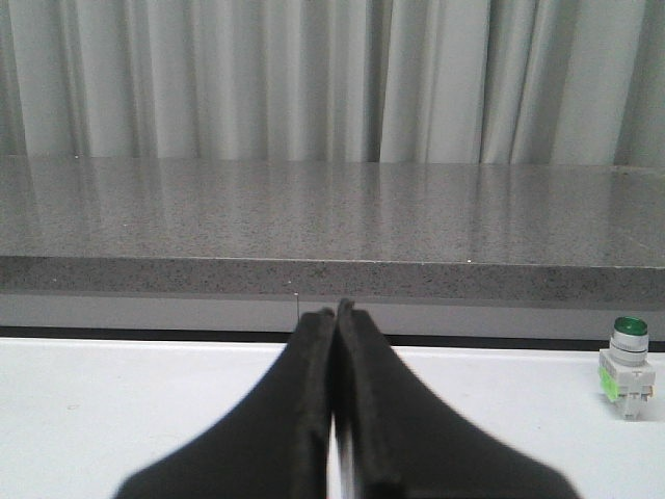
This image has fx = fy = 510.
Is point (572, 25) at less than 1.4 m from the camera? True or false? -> true
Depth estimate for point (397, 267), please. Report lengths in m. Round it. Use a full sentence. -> Seen from the camera, point (397, 267) lies at a depth of 0.52 m.
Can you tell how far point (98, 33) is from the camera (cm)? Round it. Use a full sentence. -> Measured from the camera, point (98, 33) is 108 cm away.
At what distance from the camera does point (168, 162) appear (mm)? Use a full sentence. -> The distance between the lens and point (168, 162) is 1089 mm.
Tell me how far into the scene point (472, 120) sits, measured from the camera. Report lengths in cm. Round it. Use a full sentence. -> The camera sees point (472, 120) at a depth of 107 cm.
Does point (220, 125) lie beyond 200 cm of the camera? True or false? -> false
